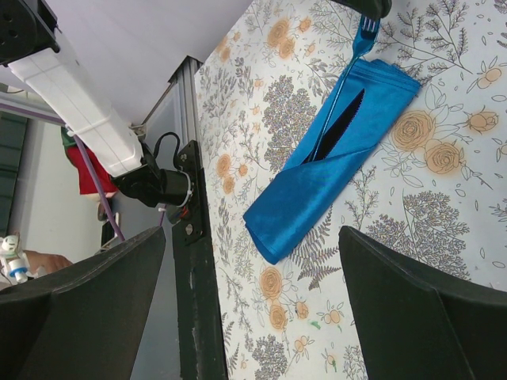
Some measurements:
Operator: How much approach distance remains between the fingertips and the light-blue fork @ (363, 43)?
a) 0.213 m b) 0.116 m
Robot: a
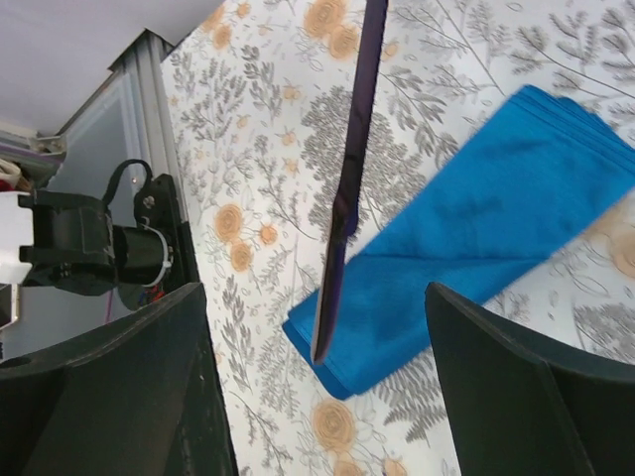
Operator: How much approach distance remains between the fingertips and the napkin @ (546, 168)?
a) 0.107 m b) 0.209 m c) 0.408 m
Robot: a
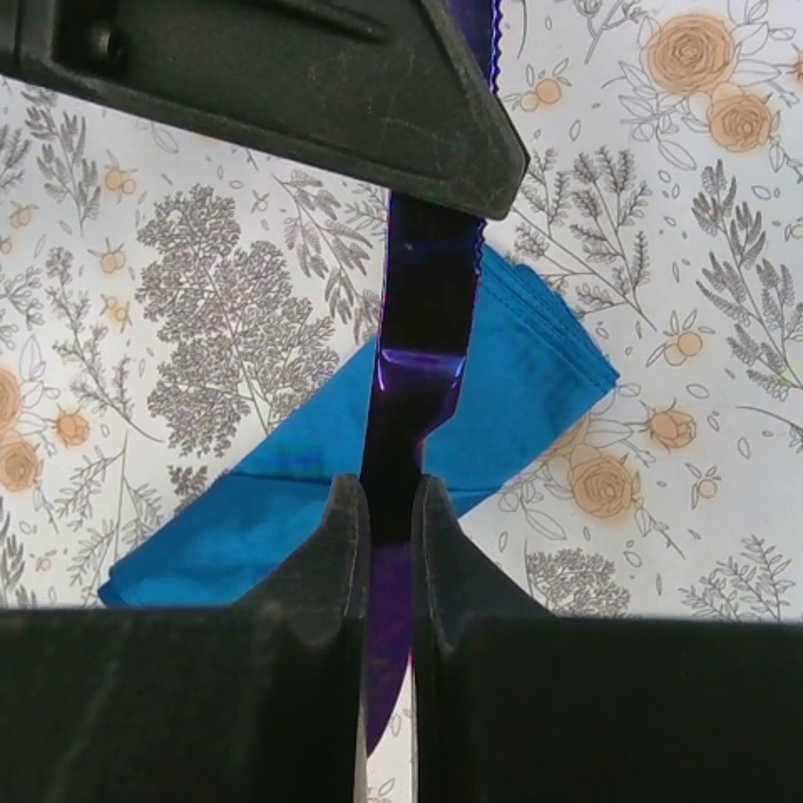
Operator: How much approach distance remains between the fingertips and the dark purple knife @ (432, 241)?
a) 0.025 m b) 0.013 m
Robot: a
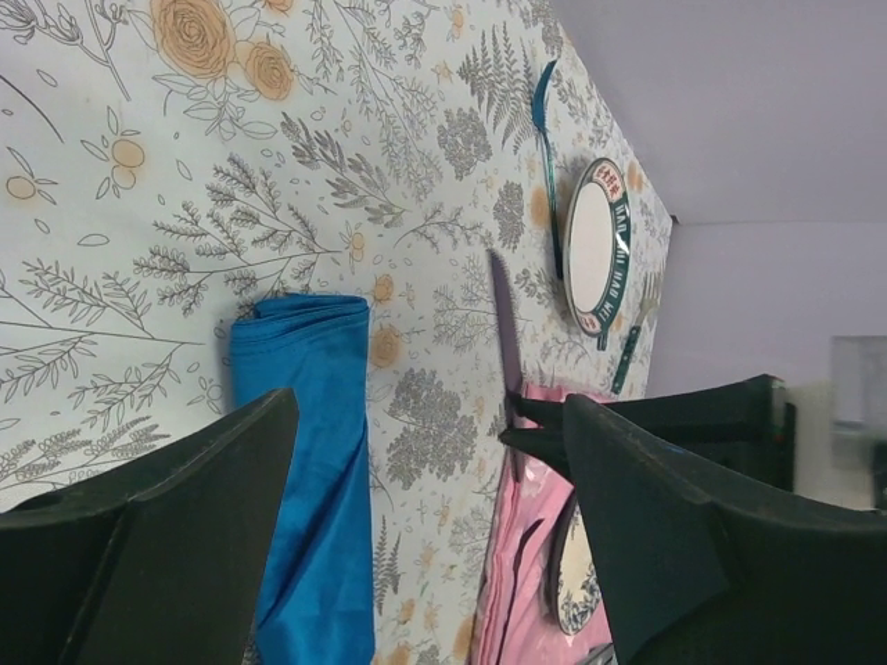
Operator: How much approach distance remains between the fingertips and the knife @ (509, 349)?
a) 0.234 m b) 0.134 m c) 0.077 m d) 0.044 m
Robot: a
